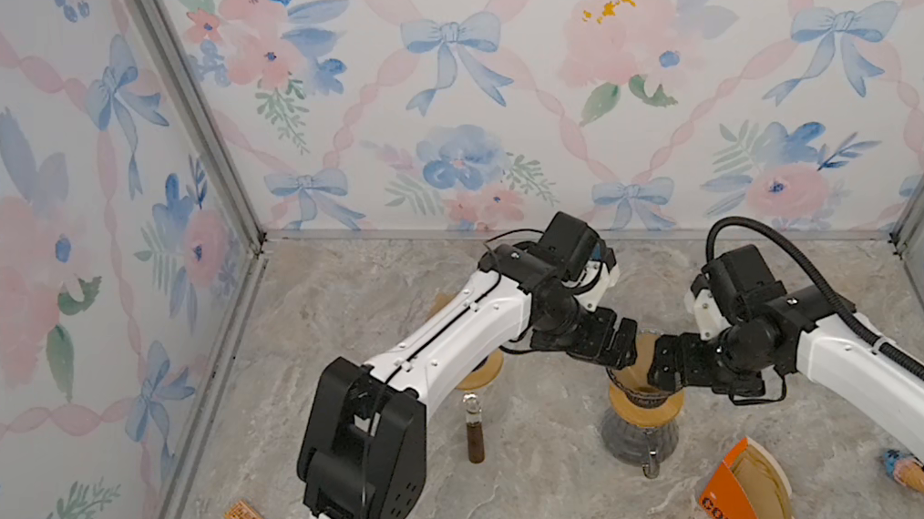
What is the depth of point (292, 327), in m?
1.120
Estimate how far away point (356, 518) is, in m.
0.551
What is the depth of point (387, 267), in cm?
120.1
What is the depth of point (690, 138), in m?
1.138
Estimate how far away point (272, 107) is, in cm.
108.1
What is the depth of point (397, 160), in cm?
116.2
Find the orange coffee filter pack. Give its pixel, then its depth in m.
(751, 500), 0.865 m
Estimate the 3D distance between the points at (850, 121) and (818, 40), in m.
0.166
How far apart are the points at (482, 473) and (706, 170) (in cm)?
64.3
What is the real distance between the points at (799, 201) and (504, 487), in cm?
75.1
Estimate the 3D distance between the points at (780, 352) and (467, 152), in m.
0.689
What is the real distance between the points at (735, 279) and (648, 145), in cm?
48.5
